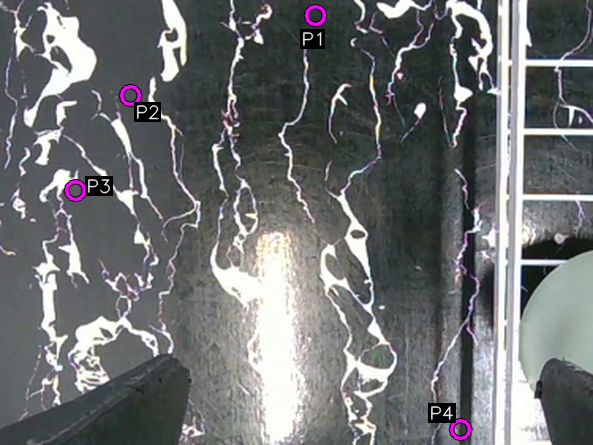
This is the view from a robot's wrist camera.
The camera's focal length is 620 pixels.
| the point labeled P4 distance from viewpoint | 29.3 centimetres |
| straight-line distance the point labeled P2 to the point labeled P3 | 5.5 centimetres |
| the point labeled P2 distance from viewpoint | 31.9 centimetres |
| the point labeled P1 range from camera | 30.2 centimetres |
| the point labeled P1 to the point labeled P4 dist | 21.3 centimetres |
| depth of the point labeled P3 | 32.5 centimetres |
